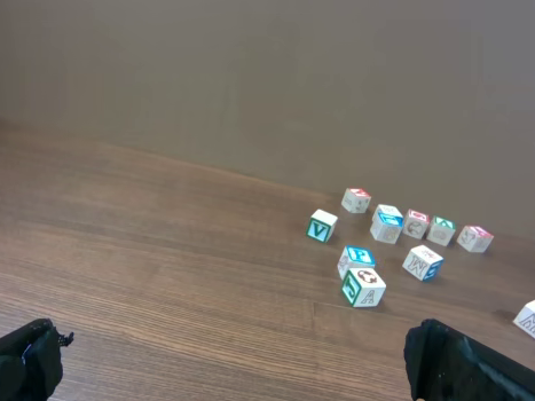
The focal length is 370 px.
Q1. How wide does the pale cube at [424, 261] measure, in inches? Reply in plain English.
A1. In reality, the pale cube at [424, 261] is 1.5 in wide.

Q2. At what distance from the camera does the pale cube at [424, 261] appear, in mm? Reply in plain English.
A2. The pale cube at [424, 261] has a depth from the camera of 452 mm.

